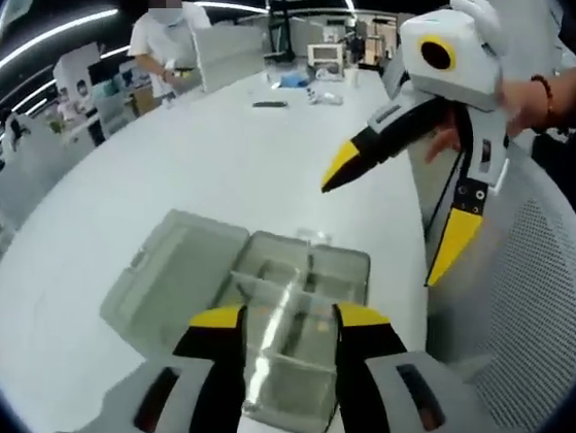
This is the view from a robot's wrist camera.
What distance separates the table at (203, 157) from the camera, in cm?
43.6 cm, roughly.

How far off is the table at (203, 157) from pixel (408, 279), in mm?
Estimated: 437 mm.

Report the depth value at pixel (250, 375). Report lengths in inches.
I'd estimate 6.2 in.

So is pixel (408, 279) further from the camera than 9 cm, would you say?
Yes

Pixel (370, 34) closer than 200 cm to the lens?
No

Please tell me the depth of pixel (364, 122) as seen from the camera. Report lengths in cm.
It's about 50.8 cm away.

